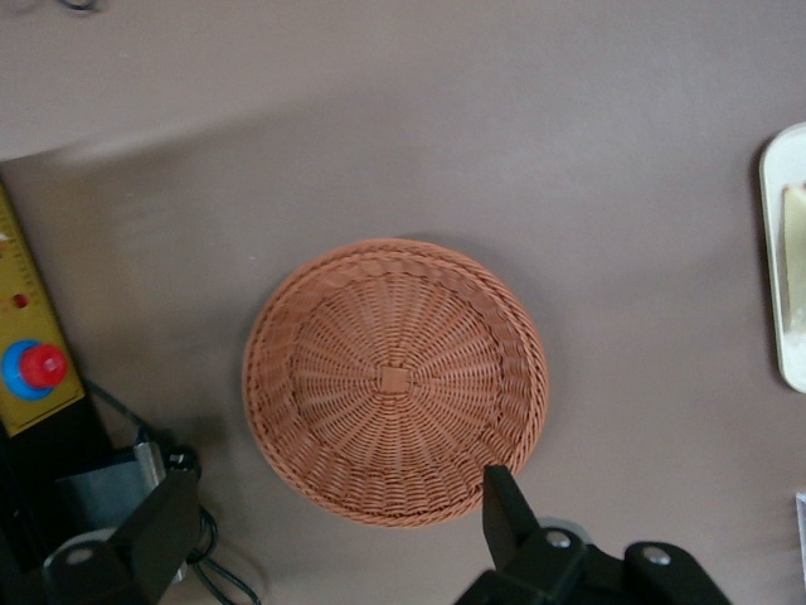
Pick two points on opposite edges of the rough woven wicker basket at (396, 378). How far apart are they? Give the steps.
Real size ≈ 28.9 cm
Edge pixels: (291, 485), (497, 280)
Size in the image = sqrt((497 - 291)^2 + (485 - 280)^2) = 291 px
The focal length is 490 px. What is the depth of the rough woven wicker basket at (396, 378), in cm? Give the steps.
Depth = focal length * real size / size in the image = 490 * 28.9 / 291 = 48.7 cm
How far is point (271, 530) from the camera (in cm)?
56.6
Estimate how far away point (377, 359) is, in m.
0.51
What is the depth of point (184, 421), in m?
0.54
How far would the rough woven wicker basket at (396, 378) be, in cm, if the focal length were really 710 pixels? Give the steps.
Depth = focal length * real size / size in the image = 710 * 28.9 / 291 = 70.5 cm
